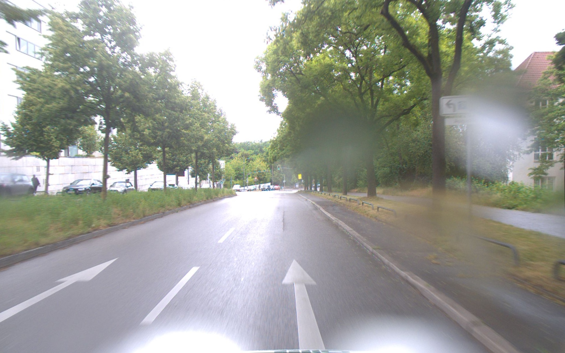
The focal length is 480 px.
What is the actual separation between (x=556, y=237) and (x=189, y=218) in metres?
11.8

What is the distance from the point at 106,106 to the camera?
17.8m

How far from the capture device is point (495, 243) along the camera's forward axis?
9.04 metres

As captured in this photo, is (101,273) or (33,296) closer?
(33,296)

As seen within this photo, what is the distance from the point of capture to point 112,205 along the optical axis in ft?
45.7

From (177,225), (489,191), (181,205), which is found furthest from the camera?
(181,205)

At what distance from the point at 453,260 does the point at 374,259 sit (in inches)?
56.1

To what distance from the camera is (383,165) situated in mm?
46532

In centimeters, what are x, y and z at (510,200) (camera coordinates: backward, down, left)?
(-1872, 101, -881)

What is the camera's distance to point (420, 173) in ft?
134

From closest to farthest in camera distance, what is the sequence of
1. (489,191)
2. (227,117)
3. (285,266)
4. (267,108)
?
1. (285,266)
2. (489,191)
3. (267,108)
4. (227,117)

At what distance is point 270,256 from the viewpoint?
8.94 metres

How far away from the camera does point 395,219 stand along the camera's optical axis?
14319mm

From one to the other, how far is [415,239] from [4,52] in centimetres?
929

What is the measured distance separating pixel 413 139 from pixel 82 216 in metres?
24.0

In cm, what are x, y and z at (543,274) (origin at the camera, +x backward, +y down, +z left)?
(-639, 130, -345)

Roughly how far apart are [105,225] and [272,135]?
160ft

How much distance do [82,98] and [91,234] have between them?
5293 mm

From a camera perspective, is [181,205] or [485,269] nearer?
[485,269]

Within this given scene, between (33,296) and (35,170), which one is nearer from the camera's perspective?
(33,296)

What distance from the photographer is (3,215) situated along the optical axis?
37.5 feet

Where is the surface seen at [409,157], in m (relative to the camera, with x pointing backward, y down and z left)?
(-34.31, -1.08, -8.82)

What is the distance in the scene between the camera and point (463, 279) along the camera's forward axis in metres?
6.65
